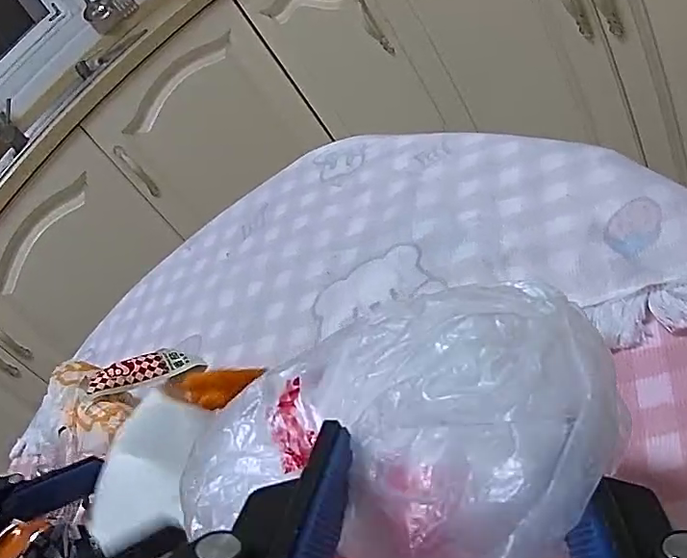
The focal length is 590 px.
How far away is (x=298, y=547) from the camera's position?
0.268 feet

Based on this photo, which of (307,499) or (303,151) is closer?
(307,499)

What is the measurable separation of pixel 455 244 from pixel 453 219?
0.020 m

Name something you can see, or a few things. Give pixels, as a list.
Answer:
- crumpled clear plastic bag (448, 436)

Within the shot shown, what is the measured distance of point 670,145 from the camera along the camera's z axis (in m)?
0.760

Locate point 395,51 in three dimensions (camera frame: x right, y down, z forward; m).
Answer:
(0.083, -0.406, 1.009)

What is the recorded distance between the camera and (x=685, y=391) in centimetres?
17.5

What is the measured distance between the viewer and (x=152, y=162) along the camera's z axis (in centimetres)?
118.3

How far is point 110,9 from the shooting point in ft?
5.015

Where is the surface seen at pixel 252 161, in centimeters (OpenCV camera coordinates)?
(-21.0, -26.4, 132.2)

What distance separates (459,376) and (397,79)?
3.439 ft

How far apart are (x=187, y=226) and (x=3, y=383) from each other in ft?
1.715

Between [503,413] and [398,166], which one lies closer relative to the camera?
[503,413]

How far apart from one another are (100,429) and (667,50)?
73.5 cm

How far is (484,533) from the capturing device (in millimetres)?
92

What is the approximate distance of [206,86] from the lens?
121.8 cm

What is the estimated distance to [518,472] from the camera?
0.290 feet
